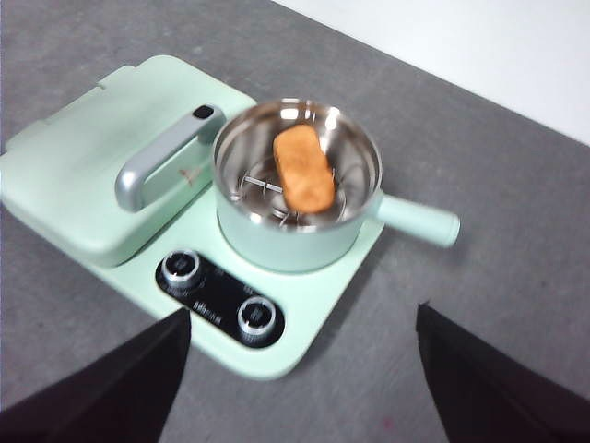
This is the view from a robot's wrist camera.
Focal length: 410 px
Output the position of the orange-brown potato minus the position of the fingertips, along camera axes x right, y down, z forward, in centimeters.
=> (0.0, -7.6, 25.0)
